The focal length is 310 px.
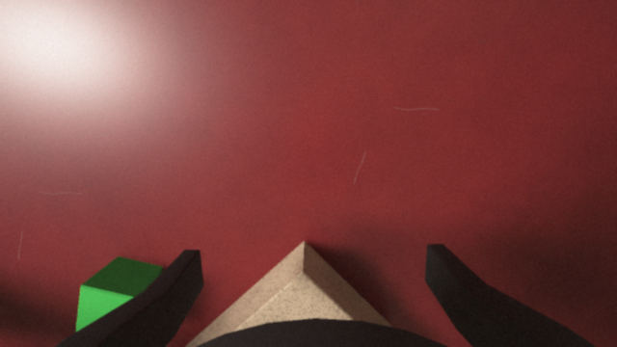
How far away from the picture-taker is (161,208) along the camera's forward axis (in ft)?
0.683

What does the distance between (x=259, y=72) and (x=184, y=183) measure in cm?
8.8

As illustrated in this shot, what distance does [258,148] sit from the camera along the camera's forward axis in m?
0.199

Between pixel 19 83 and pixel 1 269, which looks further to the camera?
pixel 1 269

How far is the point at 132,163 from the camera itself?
0.202m

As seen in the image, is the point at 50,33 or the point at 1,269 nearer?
the point at 50,33

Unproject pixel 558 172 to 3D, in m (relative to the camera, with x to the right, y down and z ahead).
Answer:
(0.165, -0.001, 0.201)

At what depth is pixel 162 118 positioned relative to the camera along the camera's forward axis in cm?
19.5

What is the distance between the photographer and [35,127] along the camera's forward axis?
197 millimetres

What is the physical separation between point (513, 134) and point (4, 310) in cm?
38.0

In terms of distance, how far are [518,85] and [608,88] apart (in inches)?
2.22

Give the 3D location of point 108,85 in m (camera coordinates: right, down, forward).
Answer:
(-0.125, -0.055, 0.191)

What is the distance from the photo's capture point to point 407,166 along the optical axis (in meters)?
0.201

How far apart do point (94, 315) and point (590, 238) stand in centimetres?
32.6

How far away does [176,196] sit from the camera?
0.677 ft

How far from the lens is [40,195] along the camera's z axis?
207mm
